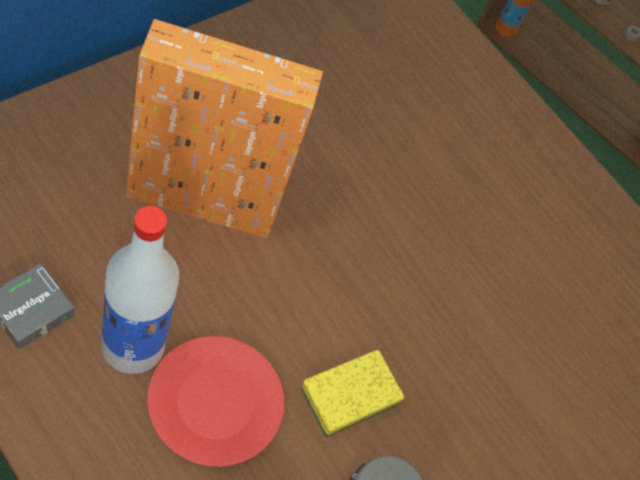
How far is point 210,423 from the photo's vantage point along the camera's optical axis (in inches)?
46.08

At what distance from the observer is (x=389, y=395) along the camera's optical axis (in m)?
1.216

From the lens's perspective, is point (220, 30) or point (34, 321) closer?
point (34, 321)

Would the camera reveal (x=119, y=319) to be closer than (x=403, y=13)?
Yes

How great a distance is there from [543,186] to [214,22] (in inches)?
21.50

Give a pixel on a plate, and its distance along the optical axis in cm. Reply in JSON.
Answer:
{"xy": [215, 401], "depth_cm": 118.5}

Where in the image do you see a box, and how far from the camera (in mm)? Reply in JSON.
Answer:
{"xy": [216, 127], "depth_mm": 1134}

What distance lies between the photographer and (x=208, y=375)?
119.9 cm

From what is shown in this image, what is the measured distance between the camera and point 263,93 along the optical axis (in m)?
1.067

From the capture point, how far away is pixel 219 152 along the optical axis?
117.4 cm

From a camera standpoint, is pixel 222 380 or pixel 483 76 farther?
pixel 483 76

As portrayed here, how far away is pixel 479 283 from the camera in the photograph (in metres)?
1.354

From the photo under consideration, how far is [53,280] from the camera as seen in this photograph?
1.194m

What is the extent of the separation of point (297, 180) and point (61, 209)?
0.320 meters

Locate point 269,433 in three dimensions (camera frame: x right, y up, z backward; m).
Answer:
(-0.060, -0.229, -1.170)

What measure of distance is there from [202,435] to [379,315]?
0.937ft

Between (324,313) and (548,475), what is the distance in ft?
1.134

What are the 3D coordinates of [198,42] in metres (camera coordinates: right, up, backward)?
(-0.133, 0.215, -1.081)

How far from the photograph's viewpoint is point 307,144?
1.406 m
